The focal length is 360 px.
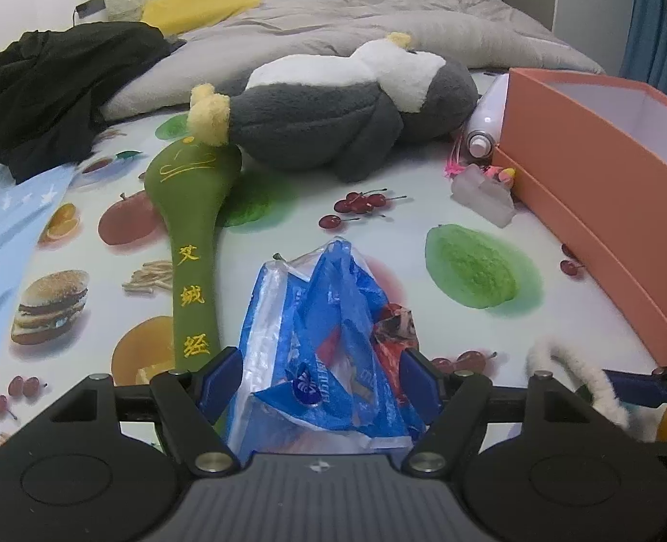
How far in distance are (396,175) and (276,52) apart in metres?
0.330

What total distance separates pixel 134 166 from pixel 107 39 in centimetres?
36.5

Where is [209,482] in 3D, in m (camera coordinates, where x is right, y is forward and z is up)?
(-0.021, 0.052, -0.037)

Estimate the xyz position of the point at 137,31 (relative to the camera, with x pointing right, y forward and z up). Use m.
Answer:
(-0.410, 0.557, 0.510)

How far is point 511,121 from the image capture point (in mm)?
301

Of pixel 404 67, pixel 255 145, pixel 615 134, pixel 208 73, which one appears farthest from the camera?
pixel 208 73

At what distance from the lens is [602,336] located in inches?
8.27

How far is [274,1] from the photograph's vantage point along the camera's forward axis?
0.864 metres

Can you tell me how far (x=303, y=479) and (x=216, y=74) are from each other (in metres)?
0.592

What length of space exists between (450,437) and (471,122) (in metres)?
0.365

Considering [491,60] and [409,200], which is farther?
[491,60]

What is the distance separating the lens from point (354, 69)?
32.2cm

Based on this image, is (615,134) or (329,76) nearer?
(615,134)

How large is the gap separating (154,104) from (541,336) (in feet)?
2.028

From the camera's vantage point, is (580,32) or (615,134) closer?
(615,134)

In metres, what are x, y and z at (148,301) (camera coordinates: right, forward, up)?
(-0.145, 0.257, -0.024)

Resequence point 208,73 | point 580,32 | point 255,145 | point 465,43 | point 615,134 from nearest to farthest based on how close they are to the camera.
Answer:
1. point 615,134
2. point 255,145
3. point 208,73
4. point 465,43
5. point 580,32

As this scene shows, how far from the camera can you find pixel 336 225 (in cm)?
30.7

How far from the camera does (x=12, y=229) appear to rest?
345 mm

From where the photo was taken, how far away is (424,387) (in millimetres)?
114

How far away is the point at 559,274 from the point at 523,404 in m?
0.217

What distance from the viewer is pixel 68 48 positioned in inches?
16.37

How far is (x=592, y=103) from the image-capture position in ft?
1.049
